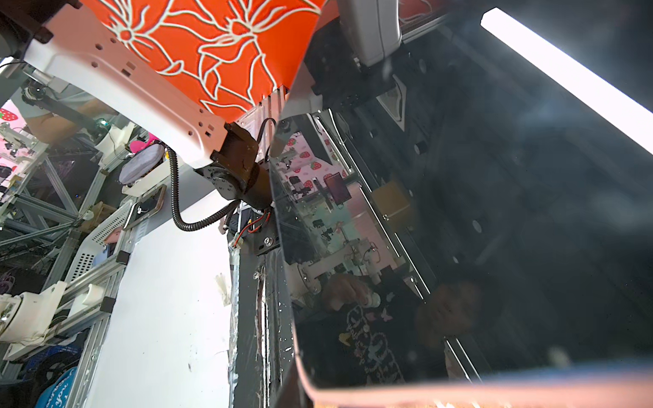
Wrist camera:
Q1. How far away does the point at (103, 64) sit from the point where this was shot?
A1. 28.1 centimeters

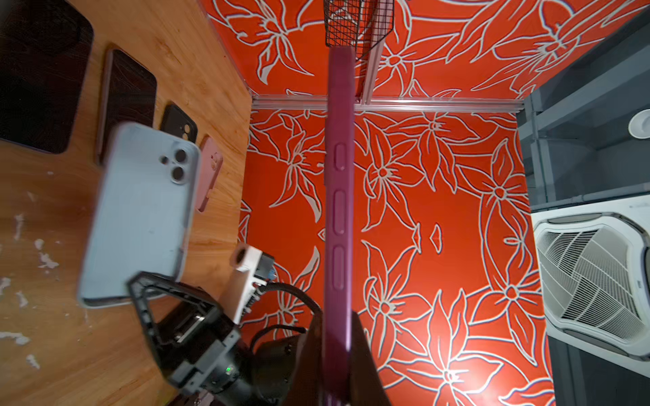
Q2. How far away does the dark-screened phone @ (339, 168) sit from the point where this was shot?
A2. 6.8 centimeters

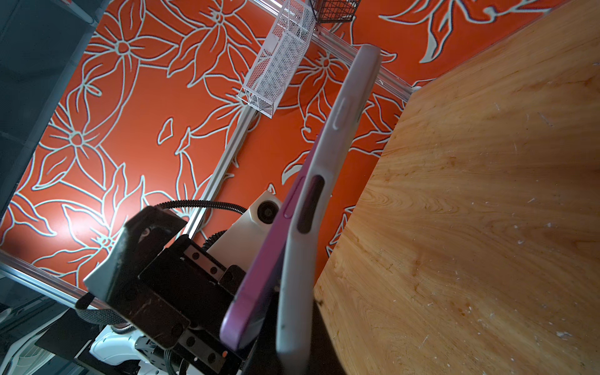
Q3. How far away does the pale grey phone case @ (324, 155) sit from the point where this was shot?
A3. 7.2 centimeters

